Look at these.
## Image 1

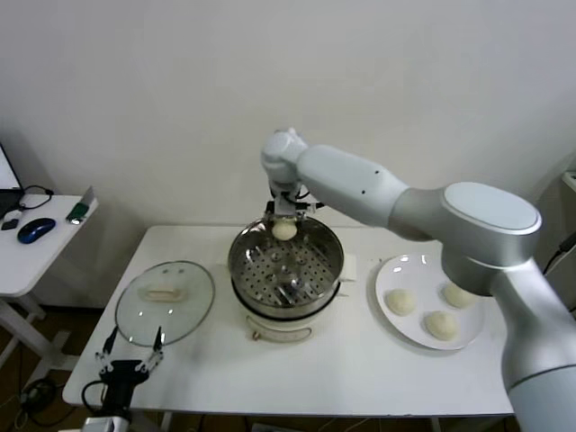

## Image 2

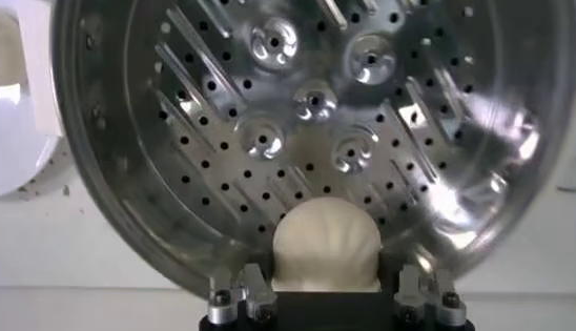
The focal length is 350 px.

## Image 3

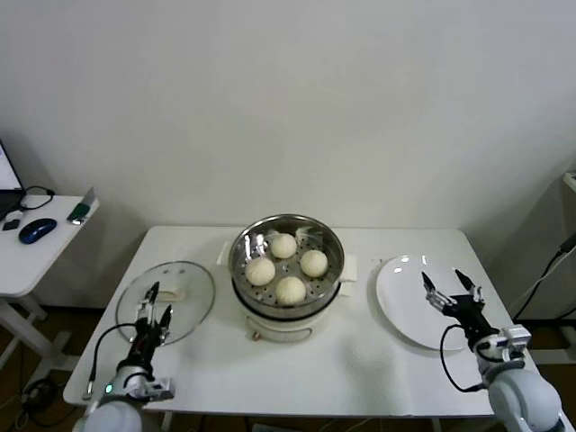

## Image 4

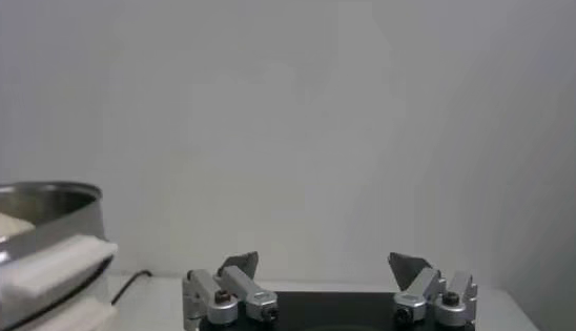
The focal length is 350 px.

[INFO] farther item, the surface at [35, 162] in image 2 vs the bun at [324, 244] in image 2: the surface at [35, 162] in image 2
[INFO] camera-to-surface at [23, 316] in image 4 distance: 11.0in
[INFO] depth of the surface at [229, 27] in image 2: 9.9in
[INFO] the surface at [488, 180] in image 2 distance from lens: 9.9in
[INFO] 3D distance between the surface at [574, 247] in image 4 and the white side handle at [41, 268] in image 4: 26.8in
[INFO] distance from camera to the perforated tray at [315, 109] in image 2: 10.7in
